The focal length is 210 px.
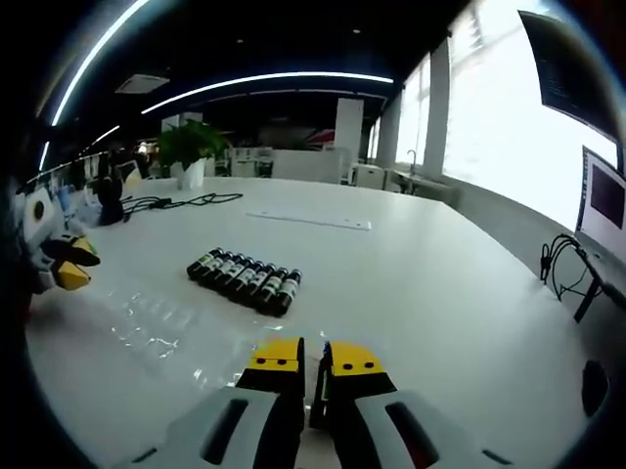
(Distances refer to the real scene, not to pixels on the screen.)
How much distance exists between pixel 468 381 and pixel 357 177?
2.926 meters

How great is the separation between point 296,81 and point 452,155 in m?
3.897

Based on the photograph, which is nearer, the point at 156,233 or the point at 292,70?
the point at 156,233

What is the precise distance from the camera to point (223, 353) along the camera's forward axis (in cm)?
14.8

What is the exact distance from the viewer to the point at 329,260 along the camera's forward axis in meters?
0.316

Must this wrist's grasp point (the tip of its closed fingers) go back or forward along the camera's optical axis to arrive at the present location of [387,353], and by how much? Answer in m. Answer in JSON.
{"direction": "forward", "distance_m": 0.036}

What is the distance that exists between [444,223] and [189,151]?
989 millimetres

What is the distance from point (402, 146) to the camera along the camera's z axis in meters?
3.354

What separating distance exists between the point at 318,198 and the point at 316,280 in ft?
1.511

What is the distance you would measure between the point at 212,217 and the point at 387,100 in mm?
5449

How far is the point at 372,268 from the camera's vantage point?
305 mm

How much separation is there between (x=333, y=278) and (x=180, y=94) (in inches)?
232.03

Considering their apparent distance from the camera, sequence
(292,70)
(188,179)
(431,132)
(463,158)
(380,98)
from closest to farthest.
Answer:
(188,179)
(463,158)
(431,132)
(292,70)
(380,98)

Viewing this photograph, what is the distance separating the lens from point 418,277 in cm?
28.8

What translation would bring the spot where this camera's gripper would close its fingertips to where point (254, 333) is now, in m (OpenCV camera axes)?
(-0.074, 0.033, 0.048)

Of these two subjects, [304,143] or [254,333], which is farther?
[304,143]

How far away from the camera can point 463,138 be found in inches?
56.44

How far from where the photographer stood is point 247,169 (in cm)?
429.3

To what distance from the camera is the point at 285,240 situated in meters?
0.369

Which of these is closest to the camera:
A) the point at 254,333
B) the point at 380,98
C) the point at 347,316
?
the point at 254,333

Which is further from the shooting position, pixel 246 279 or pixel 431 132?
pixel 431 132

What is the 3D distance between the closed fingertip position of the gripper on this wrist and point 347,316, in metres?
0.088

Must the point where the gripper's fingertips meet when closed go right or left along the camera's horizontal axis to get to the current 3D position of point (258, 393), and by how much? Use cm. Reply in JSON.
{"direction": "left", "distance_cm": 3.2}

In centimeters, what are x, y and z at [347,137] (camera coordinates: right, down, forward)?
(65.7, -258.1, 466.5)

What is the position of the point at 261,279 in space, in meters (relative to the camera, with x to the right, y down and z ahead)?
(-0.068, 0.045, 0.227)

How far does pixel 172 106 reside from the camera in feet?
12.393

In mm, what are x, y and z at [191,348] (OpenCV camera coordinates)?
(-119, 98, 143)
